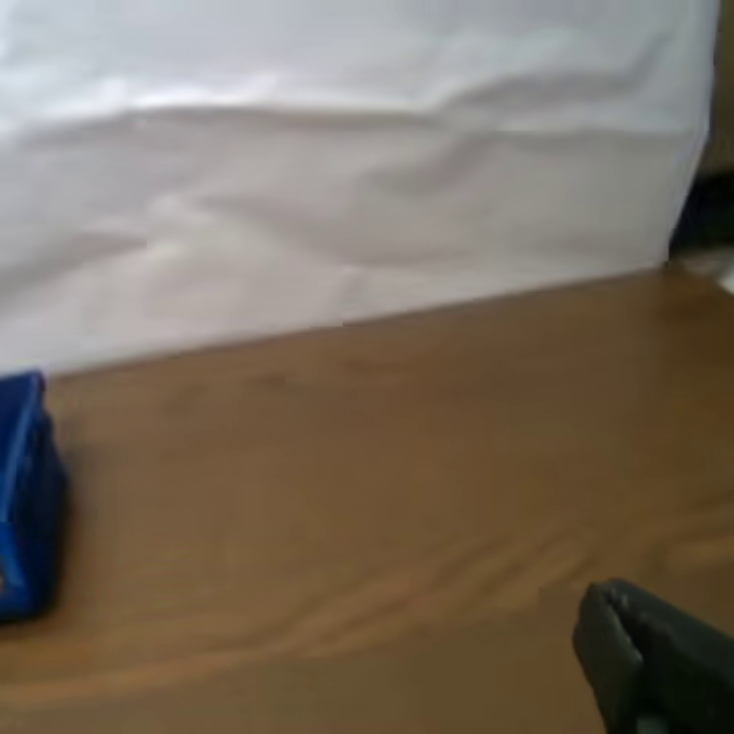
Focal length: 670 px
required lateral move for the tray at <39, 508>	left
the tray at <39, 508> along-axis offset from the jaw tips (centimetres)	25
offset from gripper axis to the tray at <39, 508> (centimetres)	15 left, 20 down
